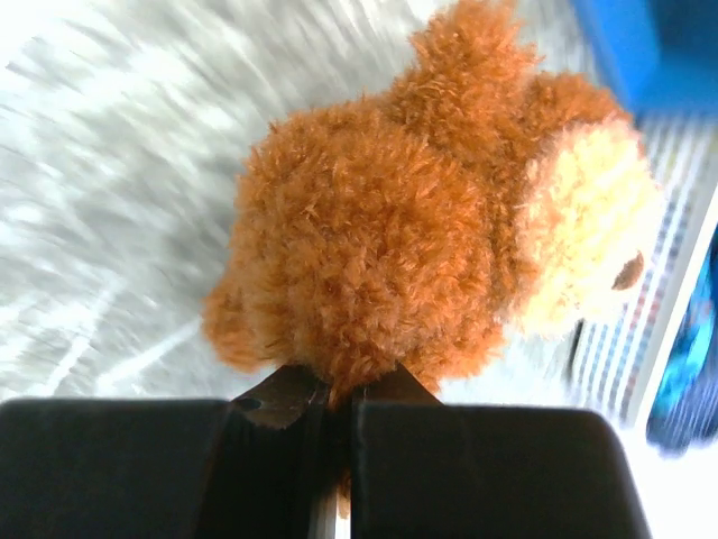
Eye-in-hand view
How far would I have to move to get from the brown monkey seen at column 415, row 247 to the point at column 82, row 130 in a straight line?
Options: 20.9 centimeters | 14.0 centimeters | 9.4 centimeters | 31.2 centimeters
14.0 centimeters
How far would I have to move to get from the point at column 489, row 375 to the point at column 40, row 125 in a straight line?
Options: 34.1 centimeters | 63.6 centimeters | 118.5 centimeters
34.1 centimeters
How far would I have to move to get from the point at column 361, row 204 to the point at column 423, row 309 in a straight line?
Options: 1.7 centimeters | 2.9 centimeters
2.9 centimeters
